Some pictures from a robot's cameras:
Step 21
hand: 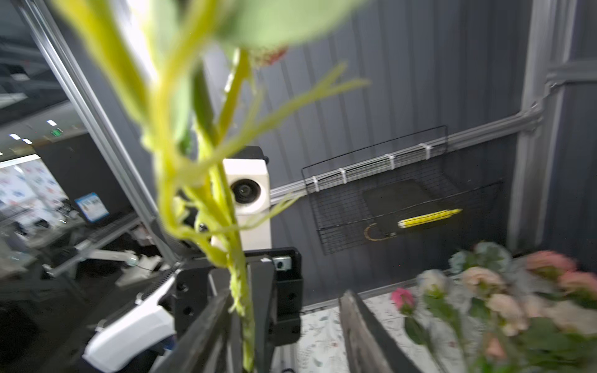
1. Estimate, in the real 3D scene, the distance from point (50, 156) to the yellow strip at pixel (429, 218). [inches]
36.5 in
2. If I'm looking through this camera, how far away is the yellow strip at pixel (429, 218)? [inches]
17.0 in
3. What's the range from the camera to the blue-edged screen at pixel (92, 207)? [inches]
23.8 in
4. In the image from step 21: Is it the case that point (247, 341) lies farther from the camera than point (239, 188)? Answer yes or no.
no
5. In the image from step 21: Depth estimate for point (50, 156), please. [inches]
21.4 in
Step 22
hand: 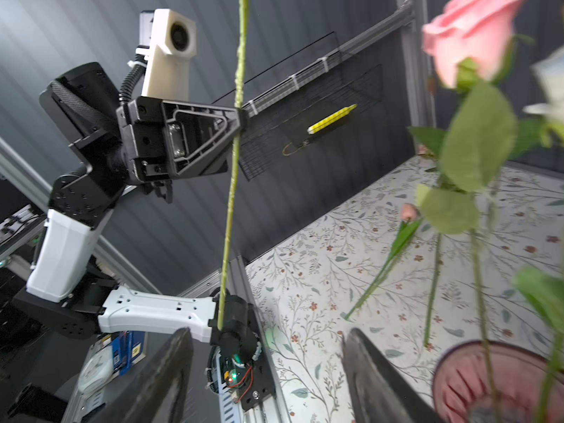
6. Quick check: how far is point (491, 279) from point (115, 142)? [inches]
24.6 in
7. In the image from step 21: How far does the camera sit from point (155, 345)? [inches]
14.3 in
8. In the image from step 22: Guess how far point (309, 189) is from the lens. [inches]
30.8 in
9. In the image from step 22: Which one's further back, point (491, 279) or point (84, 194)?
point (491, 279)
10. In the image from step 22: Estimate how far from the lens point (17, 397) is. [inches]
36.1 in
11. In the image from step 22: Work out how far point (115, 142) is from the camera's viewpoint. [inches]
10.3 in
